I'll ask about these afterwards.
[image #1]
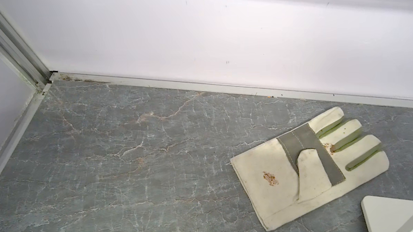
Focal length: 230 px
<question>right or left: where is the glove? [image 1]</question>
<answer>right</answer>
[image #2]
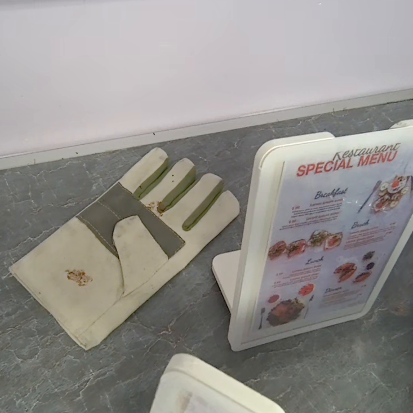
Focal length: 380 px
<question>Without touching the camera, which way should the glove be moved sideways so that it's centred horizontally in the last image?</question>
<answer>right</answer>
